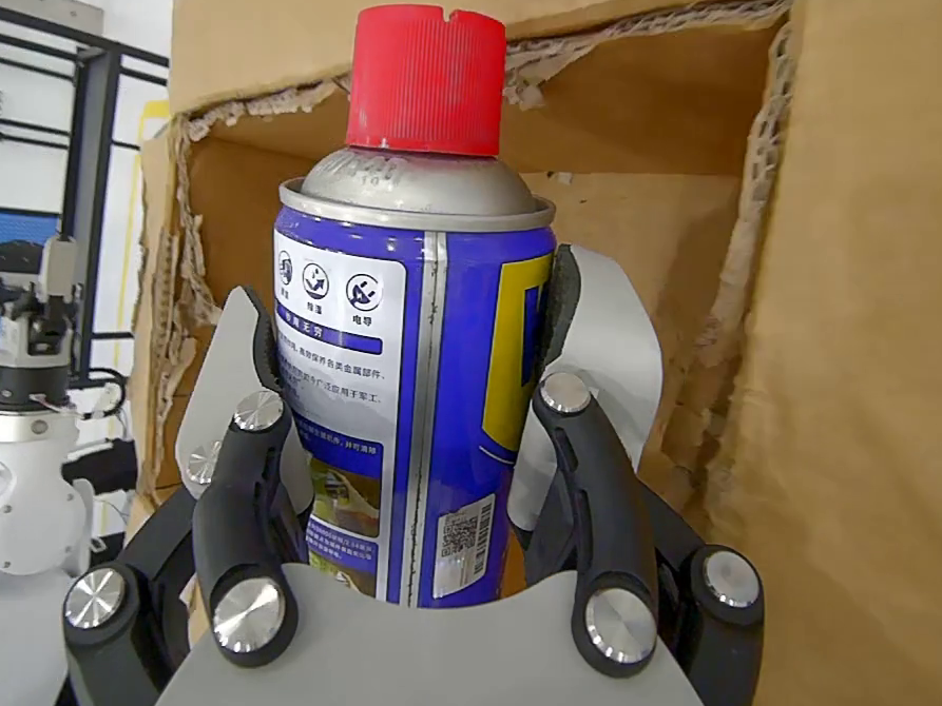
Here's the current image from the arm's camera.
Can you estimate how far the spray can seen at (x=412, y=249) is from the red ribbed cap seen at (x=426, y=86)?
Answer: 0.03 m.
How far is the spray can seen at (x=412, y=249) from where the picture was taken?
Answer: 0.09 m.
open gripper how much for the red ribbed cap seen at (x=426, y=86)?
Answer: 0.03 m.
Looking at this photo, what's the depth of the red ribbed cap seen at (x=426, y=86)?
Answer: 0.10 m.
